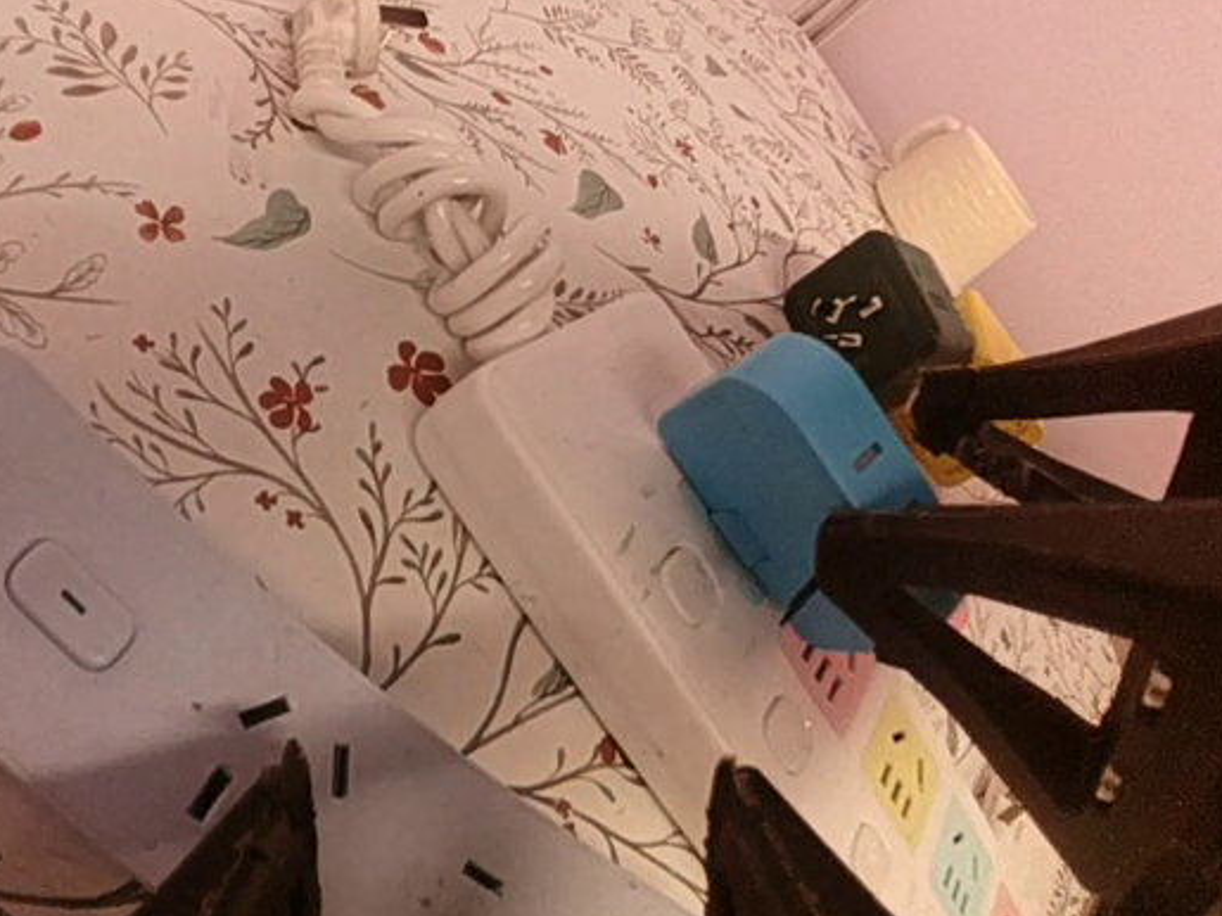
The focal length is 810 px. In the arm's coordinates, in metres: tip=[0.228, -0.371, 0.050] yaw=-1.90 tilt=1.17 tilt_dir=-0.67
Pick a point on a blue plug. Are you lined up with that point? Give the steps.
Blue plug: pixel (786, 442)
Where the gripper would land if it went straight down: (424, 815)
Gap right in the picture ≈ 0.051 m
Gap up in the picture ≈ 0.064 m
Picture right, in the arm's axes = (cos(yaw), sin(yaw)) = (cos(-1.90), sin(-1.90)) = (-0.323, -0.946)
Picture up, in the arm's axes = (-sin(yaw), cos(yaw)) = (0.946, -0.323)
Move = gap right · picture right + gap up · picture up = 0.051 · (-0.323, -0.946) + 0.064 · (0.946, -0.323) = (0.044, -0.069) m
Target = tip + move = (0.228, -0.371) + (0.044, -0.069) = (0.272, -0.440) m
Distance to move = √(0.044² + (-0.069)²) = 0.082 m
Lined up (within 0.02 m)? 0.082 ≥ 0.02, so no
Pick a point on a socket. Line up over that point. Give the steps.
Socket: pixel (138, 694)
Where the gripper would land if it went straight down: (424, 815)
Gap right in the picture ≈ -0.044 m
Gap up in the picture ≈ 0.010 m
Picture right, in the arm's axes = (cos(yaw), sin(yaw)) = (cos(-1.90), sin(-1.90)) = (-0.323, -0.946)
Picture up, in the arm's axes = (-sin(yaw), cos(yaw)) = (0.946, -0.323)
Move = gap right · picture right + gap up · picture up = -0.044 · (-0.323, -0.946) + 0.010 · (0.946, -0.323) = (0.024, 0.038) m
Target = tip + move = (0.228, -0.371) + (0.024, 0.038) = (0.252, -0.333) m
Distance to move = √(0.024² + 0.038²) = 0.045 m
Already lined up (within 0.02 m)? 0.045 ≥ 0.02, so no
